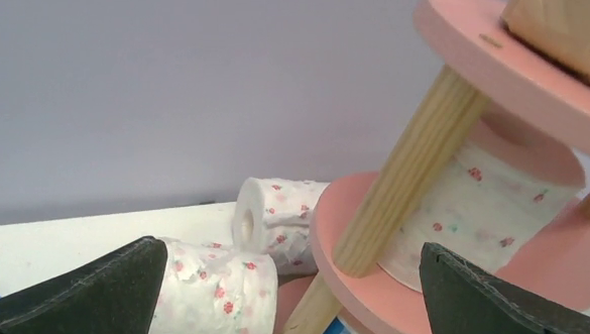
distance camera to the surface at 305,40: 478 mm
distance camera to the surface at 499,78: 191 mm
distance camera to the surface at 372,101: 605 mm
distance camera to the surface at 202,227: 537 mm
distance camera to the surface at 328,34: 487 mm
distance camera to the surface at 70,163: 450 mm
